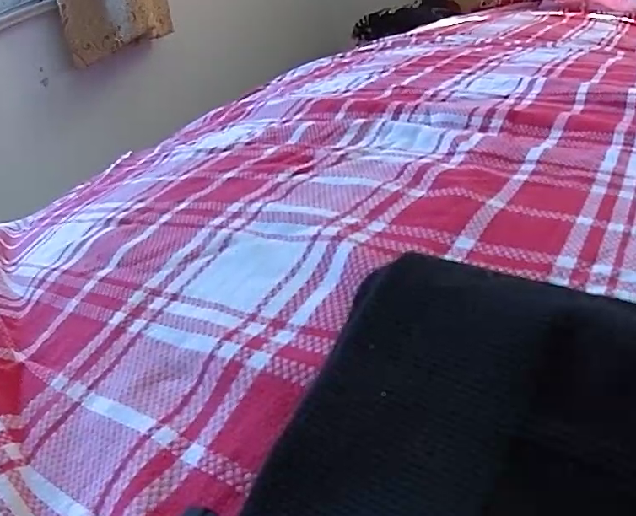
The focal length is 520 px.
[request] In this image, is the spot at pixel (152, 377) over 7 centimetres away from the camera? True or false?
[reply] true
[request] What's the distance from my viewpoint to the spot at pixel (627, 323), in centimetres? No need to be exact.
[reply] roughly 11 centimetres
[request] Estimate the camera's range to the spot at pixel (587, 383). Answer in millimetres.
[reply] roughly 104 millimetres
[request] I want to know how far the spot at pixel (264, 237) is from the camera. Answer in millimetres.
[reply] roughly 240 millimetres
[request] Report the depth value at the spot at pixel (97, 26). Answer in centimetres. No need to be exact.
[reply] roughly 109 centimetres
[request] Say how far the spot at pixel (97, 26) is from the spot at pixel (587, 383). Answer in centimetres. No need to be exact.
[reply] roughly 131 centimetres
